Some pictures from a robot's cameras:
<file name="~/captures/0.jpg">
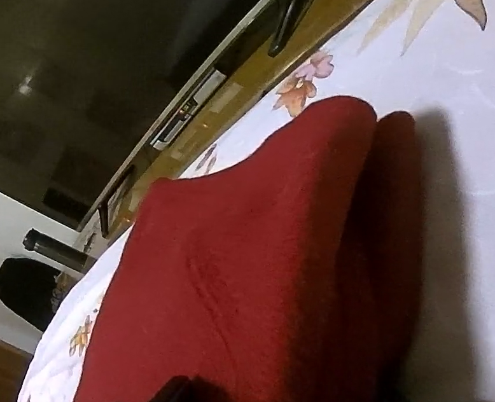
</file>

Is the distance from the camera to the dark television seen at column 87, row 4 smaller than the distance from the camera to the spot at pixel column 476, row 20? Nope.
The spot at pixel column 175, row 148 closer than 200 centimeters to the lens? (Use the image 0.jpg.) Yep.
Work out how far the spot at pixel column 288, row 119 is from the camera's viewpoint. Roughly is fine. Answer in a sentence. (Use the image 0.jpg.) The distance between the camera and the spot at pixel column 288, row 119 comes out to 32 centimeters.
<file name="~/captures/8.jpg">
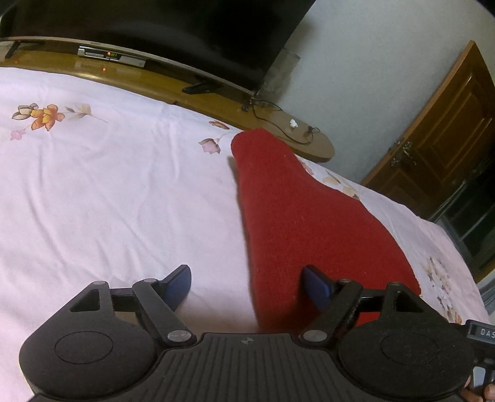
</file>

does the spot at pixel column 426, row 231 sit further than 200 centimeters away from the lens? Nope.
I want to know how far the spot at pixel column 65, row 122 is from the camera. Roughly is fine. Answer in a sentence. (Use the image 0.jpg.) The spot at pixel column 65, row 122 lies at roughly 111 centimeters from the camera.
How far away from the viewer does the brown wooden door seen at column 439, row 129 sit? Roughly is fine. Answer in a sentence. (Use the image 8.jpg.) The brown wooden door seen at column 439, row 129 has a depth from the camera of 103 centimeters.
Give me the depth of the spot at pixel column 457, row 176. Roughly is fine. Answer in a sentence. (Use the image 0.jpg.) The camera sees the spot at pixel column 457, row 176 at a depth of 16 centimeters.
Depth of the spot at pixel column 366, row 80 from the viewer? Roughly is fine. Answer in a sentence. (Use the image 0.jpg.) In camera coordinates, the spot at pixel column 366, row 80 has a depth of 26 centimeters.
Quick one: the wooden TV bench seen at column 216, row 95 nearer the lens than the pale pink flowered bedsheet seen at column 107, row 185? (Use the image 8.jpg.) Nope.
